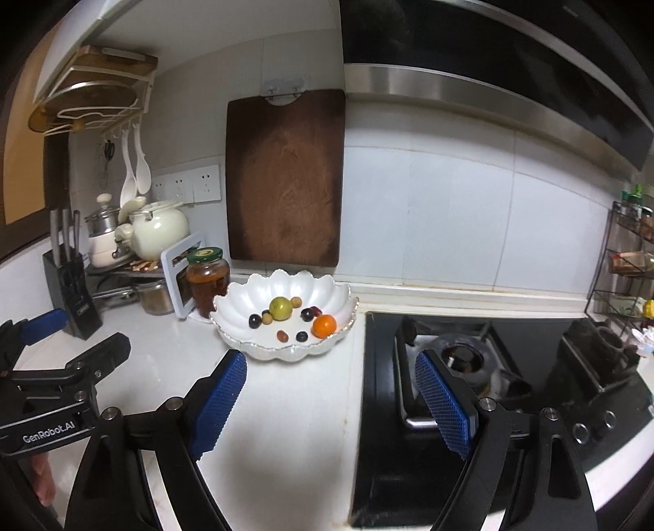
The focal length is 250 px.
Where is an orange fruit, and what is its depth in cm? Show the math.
Location: (323, 325)
Edges: (312, 333), (335, 319)
Apparent span = √((335 - 312)² + (333 - 319)²) = 27 px
Physical span ≈ 4.9 cm
Distance from the camera = focal length × physical span / apparent span = 250 × 4.9 / 27 = 45.4 cm
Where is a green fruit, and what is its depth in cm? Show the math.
Location: (280, 306)
Edges: (276, 296), (285, 320)
Apparent span = √((285 - 276)² + (320 - 296)²) = 26 px
Physical span ≈ 5.0 cm
Distance from the camera = focal length × physical span / apparent span = 250 × 5.0 / 26 = 48.1 cm
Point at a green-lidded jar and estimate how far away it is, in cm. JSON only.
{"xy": [207, 271], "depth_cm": 48.1}
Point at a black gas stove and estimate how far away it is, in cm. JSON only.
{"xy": [532, 366], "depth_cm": 35.7}
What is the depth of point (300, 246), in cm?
55.1
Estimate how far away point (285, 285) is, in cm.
58.9
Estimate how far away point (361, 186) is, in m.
0.509
